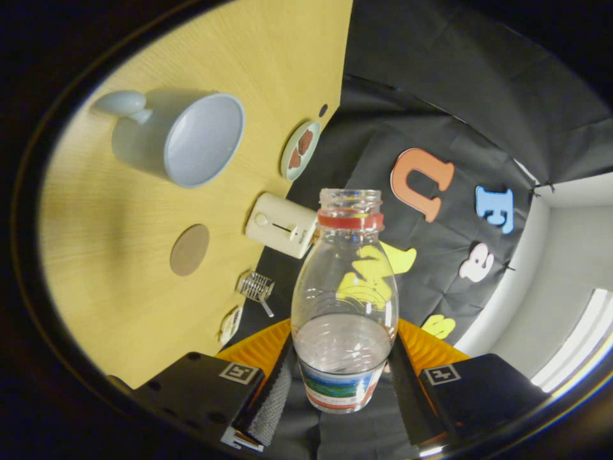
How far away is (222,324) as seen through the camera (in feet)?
2.23

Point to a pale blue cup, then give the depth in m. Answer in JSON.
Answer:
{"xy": [183, 137], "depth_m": 0.146}

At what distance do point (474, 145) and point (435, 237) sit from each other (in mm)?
613

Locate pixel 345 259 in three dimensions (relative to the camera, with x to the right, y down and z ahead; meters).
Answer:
(0.017, 0.015, 0.090)

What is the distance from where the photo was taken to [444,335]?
2.997 feet

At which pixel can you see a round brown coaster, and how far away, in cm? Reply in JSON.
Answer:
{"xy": [190, 250], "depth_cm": 35.1}

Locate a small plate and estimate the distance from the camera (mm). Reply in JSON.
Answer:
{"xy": [300, 151], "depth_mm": 605}

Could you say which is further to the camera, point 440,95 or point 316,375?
point 440,95

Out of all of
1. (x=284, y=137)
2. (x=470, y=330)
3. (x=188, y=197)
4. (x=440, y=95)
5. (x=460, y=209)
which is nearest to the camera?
(x=188, y=197)

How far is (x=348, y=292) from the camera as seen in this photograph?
0.282 feet

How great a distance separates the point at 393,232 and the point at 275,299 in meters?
0.62

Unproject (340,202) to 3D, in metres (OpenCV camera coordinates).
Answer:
(0.014, -0.014, 0.089)

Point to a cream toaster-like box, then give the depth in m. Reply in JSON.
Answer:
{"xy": [281, 224], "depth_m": 0.474}

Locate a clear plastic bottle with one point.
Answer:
(345,299)

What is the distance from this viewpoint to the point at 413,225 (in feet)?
2.75

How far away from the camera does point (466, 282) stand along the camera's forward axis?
2.846 ft

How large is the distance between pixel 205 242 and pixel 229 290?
1.087 ft

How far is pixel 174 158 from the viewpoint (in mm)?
146

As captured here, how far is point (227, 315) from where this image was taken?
71.0 cm

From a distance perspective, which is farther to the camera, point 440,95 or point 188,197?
point 440,95

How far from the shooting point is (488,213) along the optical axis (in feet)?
2.71

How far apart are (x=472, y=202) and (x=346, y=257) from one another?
1113mm

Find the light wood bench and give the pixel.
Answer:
[120, 256]
